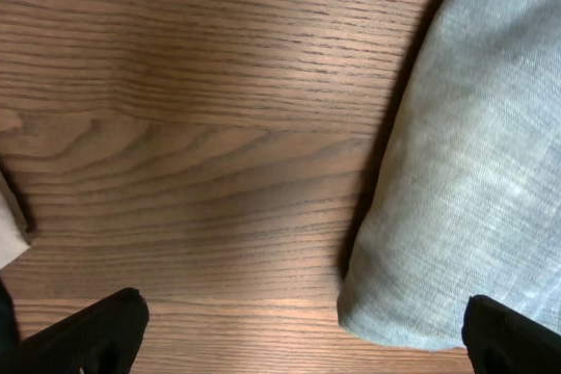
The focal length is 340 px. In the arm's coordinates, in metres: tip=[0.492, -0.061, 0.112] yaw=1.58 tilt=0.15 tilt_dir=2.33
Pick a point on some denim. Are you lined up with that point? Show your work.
Denim: pixel (499, 221)
Going straight down, the gripper lands at: (283, 176)
Offset right in the image: about 0.123 m
Offset up in the image: about -0.020 m
Image right, in the arm's axes = (cos(yaw), sin(yaw)) = (cos(1.58), sin(1.58)) = (-0.009, 1.000)
Image up, in the arm's axes = (-sin(yaw), cos(yaw)) = (-1.000, -0.009)
Move = offset right * image right + offset up * image up = 0.123 * (-0.009, 1.000) + (-0.020) * (-1.000, -0.009) = (0.019, 0.123) m
New position = tip + move = (0.492, -0.061) + (0.019, 0.123) = (0.511, 0.062) m
Distance to move = sqrt(0.019^2 + 0.123^2) = 0.124 m
Lined up (within 0.02 m)? 0.124 >= 0.02, so no
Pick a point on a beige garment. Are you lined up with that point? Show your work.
Beige garment: pixel (0, 244)
Going straight down, the gripper lands at: (283, 176)
Offset right in the image: about -0.155 m
Offset up in the image: about -0.030 m
Image right, in the arm's axes = (cos(yaw), sin(yaw)) = (cos(1.58), sin(1.58)) = (-0.009, 1.000)
Image up, in the arm's axes = (-sin(yaw), cos(yaw)) = (-1.000, -0.009)
Move = offset right * image right + offset up * image up = -0.155 * (-0.009, 1.000) + (-0.030) * (-1.000, -0.009) = (0.031, -0.155) m
New position = tip + move = (0.492, -0.061) + (0.031, -0.155) = (0.523, -0.216) m
Distance to move = sqrt(0.031^2 + (-0.155)^2) = 0.158 m
Lined up (within 0.02 m)? 0.158 >= 0.02, so no
